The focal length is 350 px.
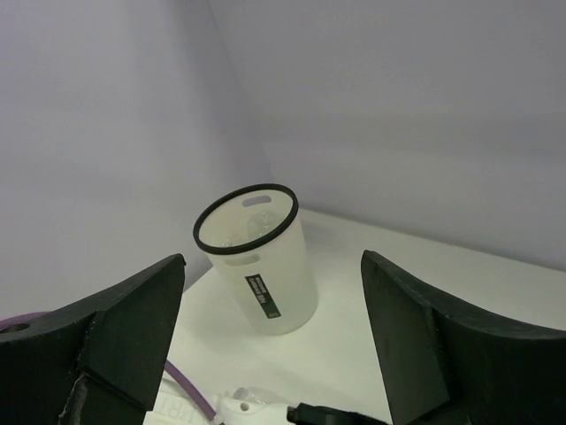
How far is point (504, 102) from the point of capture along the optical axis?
536 mm

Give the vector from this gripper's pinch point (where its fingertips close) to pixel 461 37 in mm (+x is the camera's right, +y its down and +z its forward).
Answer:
(272, -287, 372)

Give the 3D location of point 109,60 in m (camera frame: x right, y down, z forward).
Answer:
(-0.347, -0.305, 0.683)

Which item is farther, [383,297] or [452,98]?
[452,98]

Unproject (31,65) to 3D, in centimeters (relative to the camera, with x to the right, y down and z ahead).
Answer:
(-43.6, -25.8, 59.5)

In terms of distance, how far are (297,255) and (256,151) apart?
0.468 m

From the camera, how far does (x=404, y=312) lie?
0.096 m

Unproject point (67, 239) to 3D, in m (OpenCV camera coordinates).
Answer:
(-0.437, 0.049, 0.697)

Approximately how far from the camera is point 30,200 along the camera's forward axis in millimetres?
639

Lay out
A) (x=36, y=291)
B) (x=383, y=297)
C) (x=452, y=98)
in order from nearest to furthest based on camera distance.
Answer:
(x=383, y=297)
(x=452, y=98)
(x=36, y=291)

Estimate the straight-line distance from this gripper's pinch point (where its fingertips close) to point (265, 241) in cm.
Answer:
40.4

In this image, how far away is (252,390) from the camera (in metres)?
0.600

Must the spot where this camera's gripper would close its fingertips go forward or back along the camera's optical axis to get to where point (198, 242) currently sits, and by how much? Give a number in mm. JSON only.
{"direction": "forward", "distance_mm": 438}

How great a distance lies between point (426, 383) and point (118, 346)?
7.8cm

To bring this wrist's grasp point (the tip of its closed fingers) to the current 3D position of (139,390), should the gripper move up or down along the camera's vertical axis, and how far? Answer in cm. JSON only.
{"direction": "down", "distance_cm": 3.3}

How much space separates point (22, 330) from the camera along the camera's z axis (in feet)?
0.243

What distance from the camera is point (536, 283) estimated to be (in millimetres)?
627

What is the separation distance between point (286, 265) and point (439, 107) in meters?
0.383

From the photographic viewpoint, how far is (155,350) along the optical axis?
116mm

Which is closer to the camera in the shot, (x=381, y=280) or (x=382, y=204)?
(x=381, y=280)

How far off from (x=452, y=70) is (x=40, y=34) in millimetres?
696

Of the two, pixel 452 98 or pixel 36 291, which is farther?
pixel 36 291

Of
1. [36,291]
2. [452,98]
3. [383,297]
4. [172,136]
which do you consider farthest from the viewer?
[172,136]

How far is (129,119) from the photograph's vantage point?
2.413 ft

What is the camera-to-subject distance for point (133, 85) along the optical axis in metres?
0.726

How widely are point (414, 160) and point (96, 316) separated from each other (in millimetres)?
711

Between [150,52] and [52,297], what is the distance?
544mm
